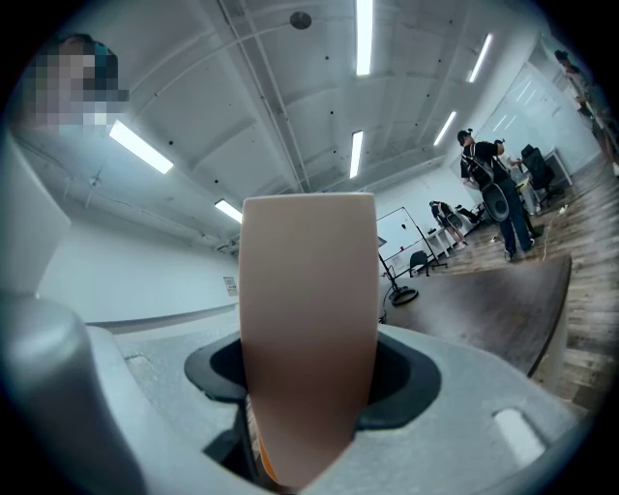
[request] Judge whether the point at [420, 246] lies more than 20 ft away from the camera.
[reply] No.
[request] The point at [395, 189] farther than the point at [203, 253] by?
[reply] 2.9 ft.
[request] Where along the depth axis is the point at [218, 189], counting from the camera?
[reply] 8.3 ft.
